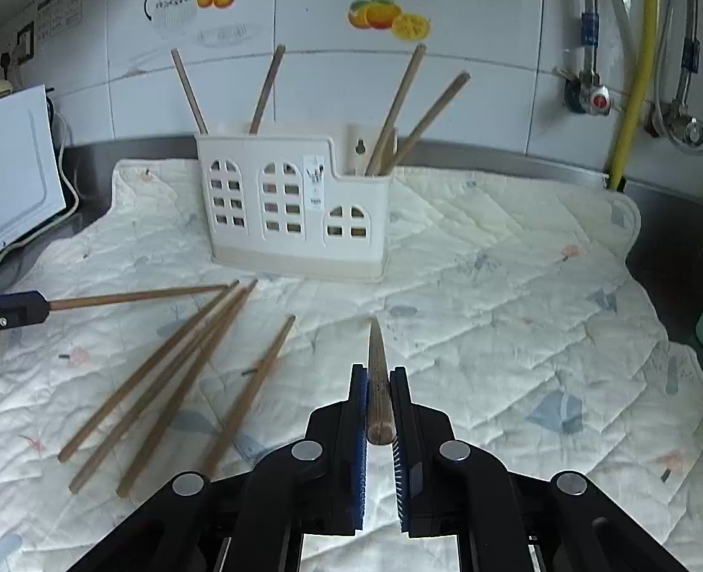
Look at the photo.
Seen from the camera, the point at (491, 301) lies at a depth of 34.8 centimeters.
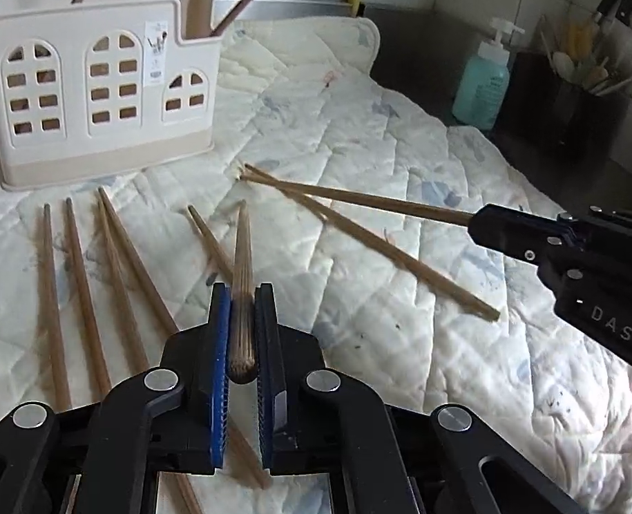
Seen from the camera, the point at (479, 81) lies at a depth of 52.9 centimeters.
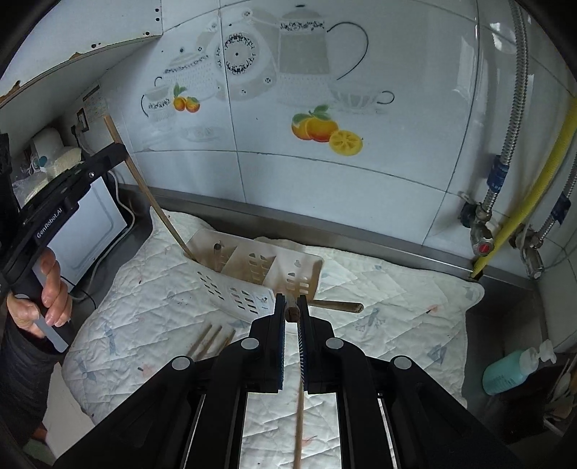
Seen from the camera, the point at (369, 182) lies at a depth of 29.5 centimeters.
